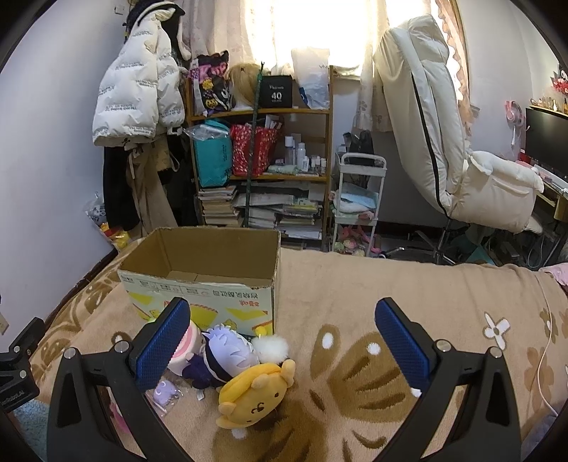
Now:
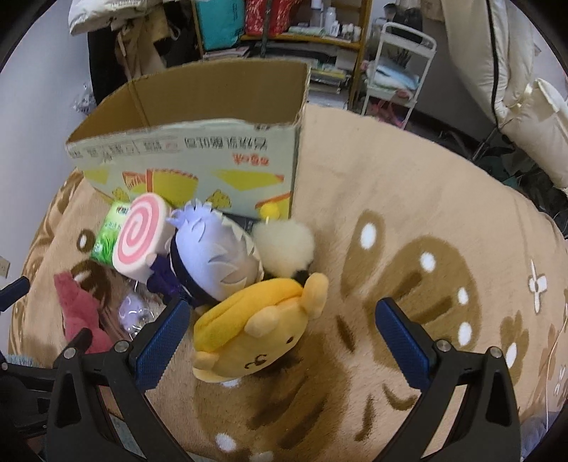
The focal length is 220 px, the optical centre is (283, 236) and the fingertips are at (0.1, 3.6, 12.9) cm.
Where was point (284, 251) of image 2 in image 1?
[271, 350]
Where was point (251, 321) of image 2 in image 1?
[254, 380]
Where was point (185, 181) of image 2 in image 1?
[210, 312]
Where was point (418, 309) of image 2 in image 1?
[370, 379]
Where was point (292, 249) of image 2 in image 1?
[275, 350]
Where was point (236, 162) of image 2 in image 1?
[241, 304]
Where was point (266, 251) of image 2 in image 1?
[260, 351]
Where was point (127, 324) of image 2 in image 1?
[162, 399]
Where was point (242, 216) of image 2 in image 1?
[244, 334]
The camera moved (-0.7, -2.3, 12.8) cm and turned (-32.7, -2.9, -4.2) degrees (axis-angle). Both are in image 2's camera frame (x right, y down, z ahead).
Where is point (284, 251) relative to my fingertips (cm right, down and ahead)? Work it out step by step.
In image 1: (271, 350)
Lens distortion: too large to triangulate
Depth ~ 15.7 cm
Right of the camera = (x - centre x) * depth / focal length = (284 - 283) * 15.7 / 220 = 0.1 cm
Down from the camera = (y - centre y) * depth / focal length = (251 - 236) * 15.7 / 220 = 1.1 cm
From the fingertips = (right, down, depth) - fingertips = (0.1, 1.1, 15.7) - (0.1, 3.6, 12.9) = (0.0, -2.5, 2.8) cm
Would the fingertips close on that exact spot? no
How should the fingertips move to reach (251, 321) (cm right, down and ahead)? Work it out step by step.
In image 1: (254, 380)
Lens distortion: too large to triangulate
Depth ~ 10.7 cm
Right of the camera ~ -1.6 cm
Down from the camera ~ 4.4 cm
From the fingertips = (right, down, depth) - fingertips = (-1.6, 4.4, 10.7) - (0.1, 3.6, 12.9) = (-1.7, 0.8, -2.2) cm
Would the fingertips close on that exact spot? yes
